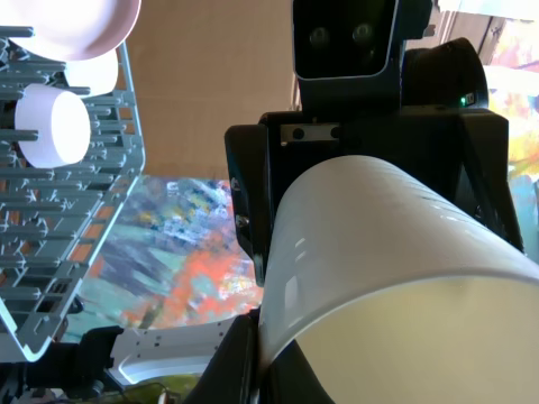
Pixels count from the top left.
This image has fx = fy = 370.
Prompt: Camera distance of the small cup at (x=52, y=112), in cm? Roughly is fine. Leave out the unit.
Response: 45

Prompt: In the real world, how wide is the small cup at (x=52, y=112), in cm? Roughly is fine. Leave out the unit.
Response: 10

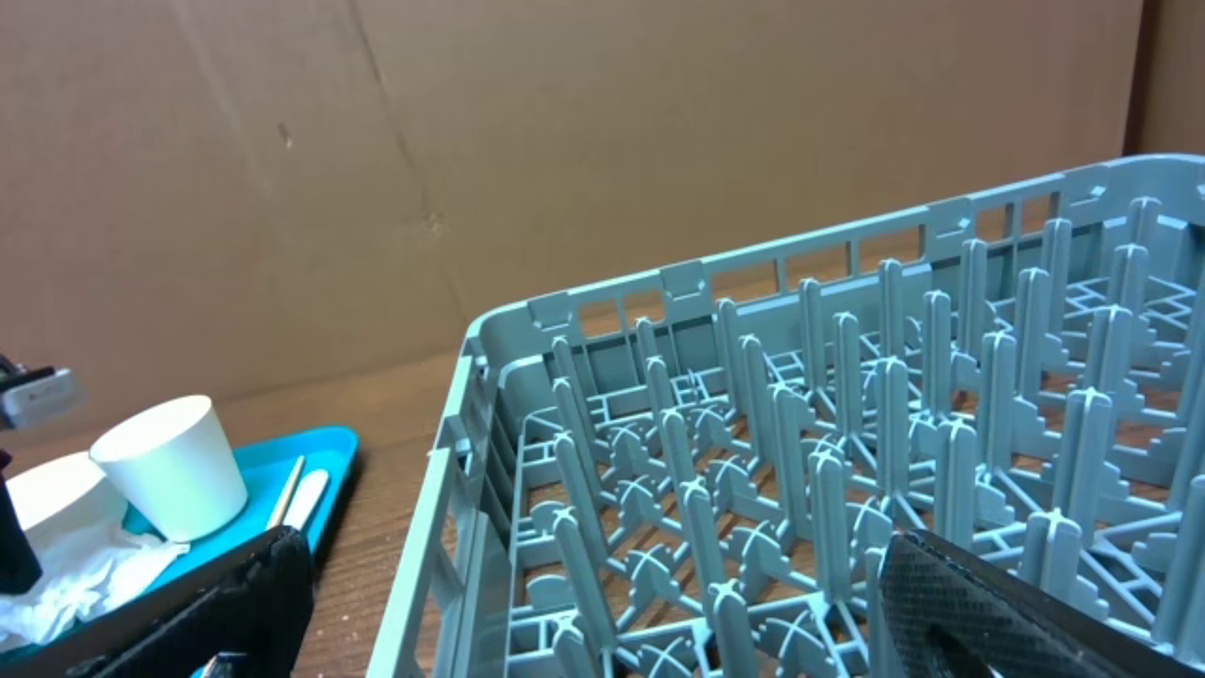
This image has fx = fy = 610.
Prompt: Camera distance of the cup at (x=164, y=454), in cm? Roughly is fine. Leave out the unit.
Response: 39

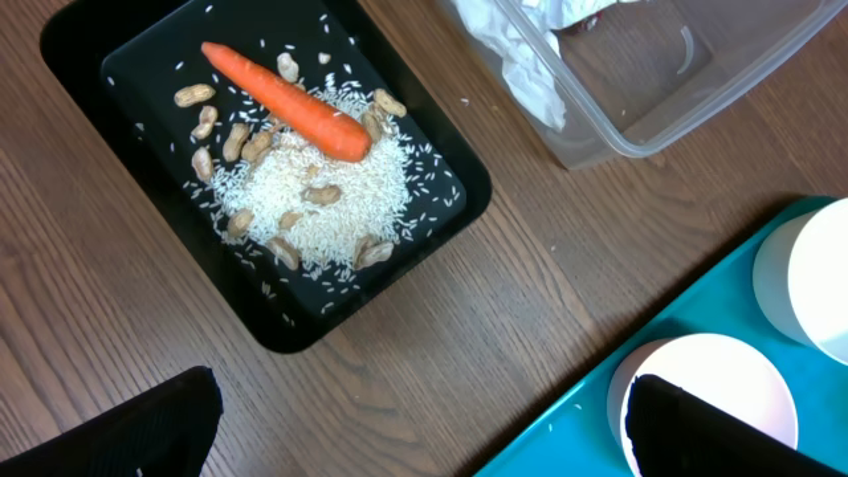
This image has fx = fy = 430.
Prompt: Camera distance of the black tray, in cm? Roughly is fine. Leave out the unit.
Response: 30

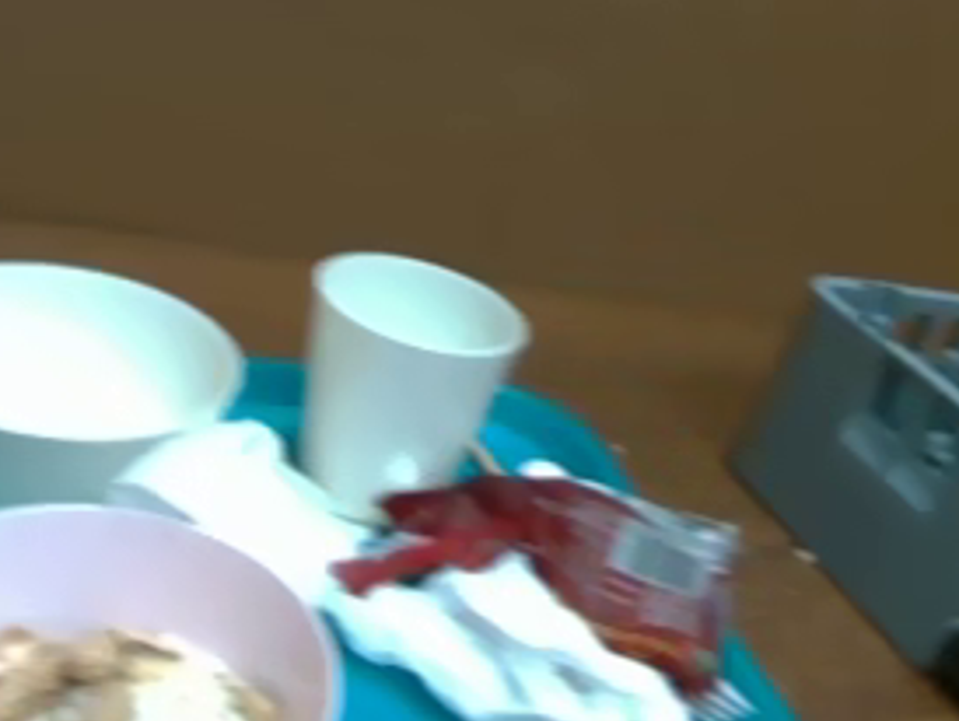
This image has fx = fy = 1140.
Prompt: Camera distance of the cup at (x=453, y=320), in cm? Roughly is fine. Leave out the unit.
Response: 44

